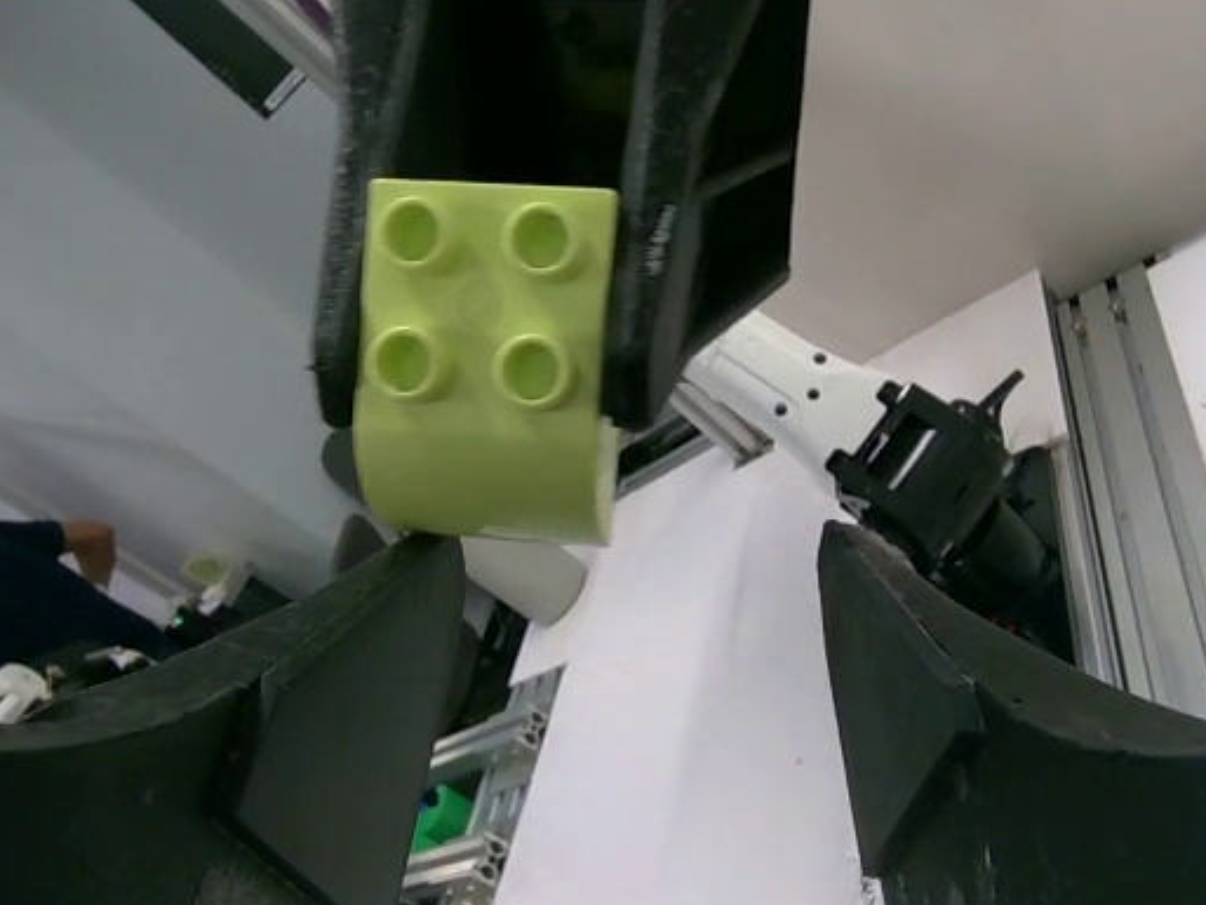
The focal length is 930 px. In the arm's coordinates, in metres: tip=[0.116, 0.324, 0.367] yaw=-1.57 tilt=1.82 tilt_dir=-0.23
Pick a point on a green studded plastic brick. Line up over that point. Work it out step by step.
Green studded plastic brick: pixel (483, 436)
Going straight down, the gripper lands: below the image
Error right in the image ≈ 0.008 m
Error up in the image ≈ -0.020 m, after correcting for the viewing angle (in raw pixels, the point is above the landing spot)
Image right, in the arm's axes = (cos(yaw), sin(yaw)) = (cos(-1.57), sin(-1.57)) = (0.001, -1.000)
Image up, in the arm's axes = (-sin(yaw), cos(yaw)) = (1.000, 0.001)
Move = error right · image right + error up · image up = 0.008 · (0.001, -1.000) + (-0.020) · (1.000, 0.001) = (-0.020, -0.008) m
Target = tip + move = (0.116, 0.324) + (-0.020, -0.008) = (0.096, 0.316) m
Distance to move = √((-0.020)² + (-0.008)²) = 0.022 m
Lined up before the move (within 0.02 m)? 0.022 ≥ 0.02, so no
